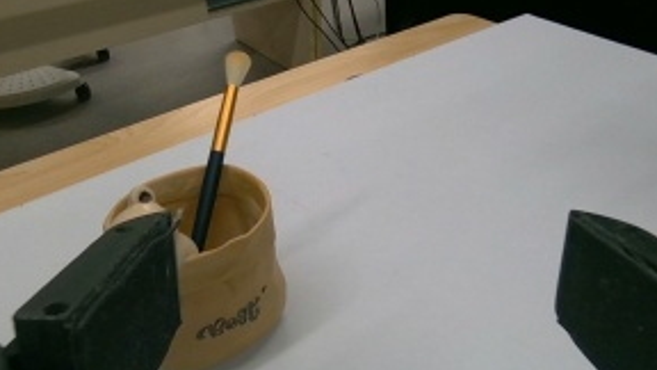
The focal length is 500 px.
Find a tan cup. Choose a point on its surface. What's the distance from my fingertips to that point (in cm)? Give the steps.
Where the fingertips would meet: at (359, 243), depth ≈ 11.4 cm
Tan cup: at (231, 275), depth ≈ 22.1 cm
Ahead = object depth - fingertip depth = 22.1 - 11.4 = 10.7 cm
Right of the fingertips ≈ -4.8 cm
Down from the fingertips ≈ 2.1 cm
Distance = sqrt(ahead^2 + right^2 + down^2) = sqrt(10.7^2 + (-4.8)^2 + 2.1^2) = 11.9 cm
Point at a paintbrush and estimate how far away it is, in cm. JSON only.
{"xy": [201, 222], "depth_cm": 25.2}
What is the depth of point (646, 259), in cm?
7.6
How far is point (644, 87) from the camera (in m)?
0.464
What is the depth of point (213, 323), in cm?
22.9
